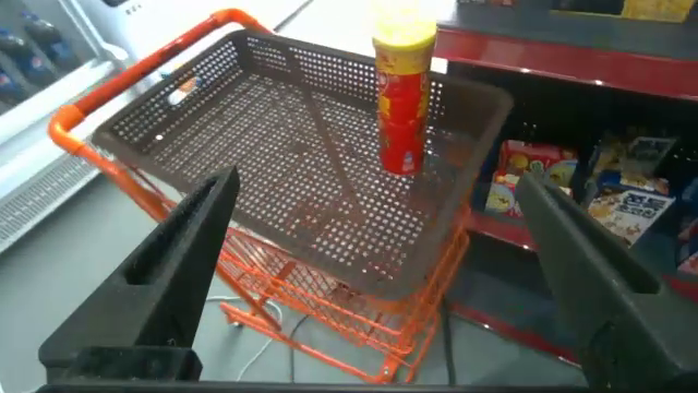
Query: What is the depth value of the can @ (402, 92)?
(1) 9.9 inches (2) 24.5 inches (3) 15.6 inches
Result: 3
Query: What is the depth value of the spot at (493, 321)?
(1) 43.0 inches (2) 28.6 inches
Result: 1
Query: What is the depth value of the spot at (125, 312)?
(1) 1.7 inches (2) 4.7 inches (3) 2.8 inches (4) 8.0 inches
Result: 3
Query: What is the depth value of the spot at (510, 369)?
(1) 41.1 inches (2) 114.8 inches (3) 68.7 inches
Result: 1
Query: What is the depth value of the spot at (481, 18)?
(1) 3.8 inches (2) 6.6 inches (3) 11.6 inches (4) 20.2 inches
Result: 4
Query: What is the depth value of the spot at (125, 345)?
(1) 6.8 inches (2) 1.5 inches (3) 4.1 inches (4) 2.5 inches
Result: 4
